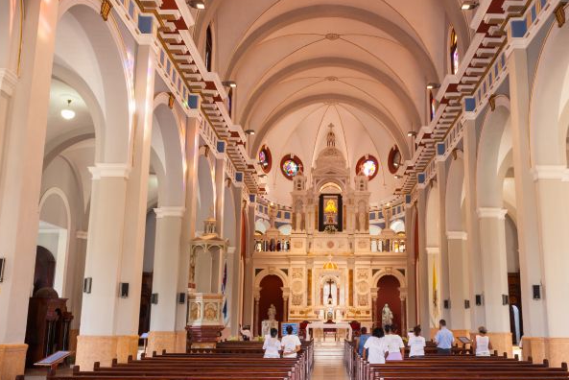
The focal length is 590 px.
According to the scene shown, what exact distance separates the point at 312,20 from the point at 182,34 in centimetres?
918

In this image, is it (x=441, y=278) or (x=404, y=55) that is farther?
(x=404, y=55)

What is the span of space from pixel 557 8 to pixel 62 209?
15745 mm

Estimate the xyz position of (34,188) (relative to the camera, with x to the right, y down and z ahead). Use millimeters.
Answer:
(-2829, -15, 6920)

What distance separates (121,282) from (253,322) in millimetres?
20296

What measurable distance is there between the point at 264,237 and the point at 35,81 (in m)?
24.3

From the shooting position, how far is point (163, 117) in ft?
44.5

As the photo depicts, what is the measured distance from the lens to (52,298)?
16.4m

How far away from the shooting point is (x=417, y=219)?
23.6 meters

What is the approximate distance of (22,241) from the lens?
6649mm

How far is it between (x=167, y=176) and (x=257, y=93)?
31.3 feet

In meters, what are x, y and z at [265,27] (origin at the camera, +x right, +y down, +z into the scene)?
(-0.60, -5.24, 19.12)

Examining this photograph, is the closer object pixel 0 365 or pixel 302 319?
pixel 0 365

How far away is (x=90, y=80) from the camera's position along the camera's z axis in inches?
457

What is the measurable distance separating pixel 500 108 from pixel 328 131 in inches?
797

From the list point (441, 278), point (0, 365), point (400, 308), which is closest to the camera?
point (0, 365)

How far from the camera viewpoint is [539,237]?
9.70m

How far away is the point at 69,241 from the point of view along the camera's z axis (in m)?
19.4

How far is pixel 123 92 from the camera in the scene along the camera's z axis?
34.2 feet

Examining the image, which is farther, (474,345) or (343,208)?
(343,208)

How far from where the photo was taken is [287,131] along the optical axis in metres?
32.4

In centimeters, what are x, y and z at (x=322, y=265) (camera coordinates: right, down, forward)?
(196, 382, 2968)

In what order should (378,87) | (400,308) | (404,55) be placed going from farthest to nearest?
(400,308) > (378,87) > (404,55)
